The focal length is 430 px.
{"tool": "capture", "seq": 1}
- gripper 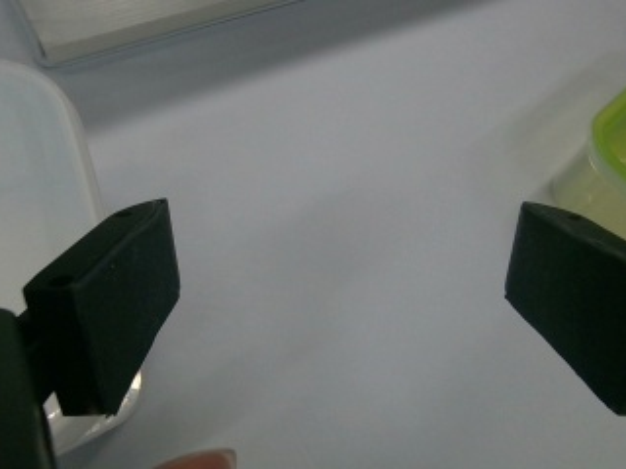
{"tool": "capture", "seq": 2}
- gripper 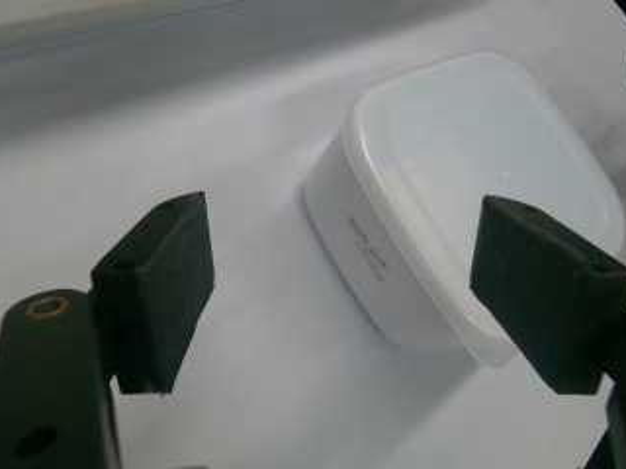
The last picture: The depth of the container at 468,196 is 163 mm.
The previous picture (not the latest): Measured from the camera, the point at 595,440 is 184 mm away.
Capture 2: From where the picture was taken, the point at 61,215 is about 163 mm away.
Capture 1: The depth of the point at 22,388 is 55 mm.
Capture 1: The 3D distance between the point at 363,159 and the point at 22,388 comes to 191 mm.
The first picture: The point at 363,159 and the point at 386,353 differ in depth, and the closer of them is the point at 386,353.
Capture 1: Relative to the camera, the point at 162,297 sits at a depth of 96 mm.
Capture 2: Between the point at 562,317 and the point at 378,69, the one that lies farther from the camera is the point at 378,69.
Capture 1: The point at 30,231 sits 177 mm from the camera.
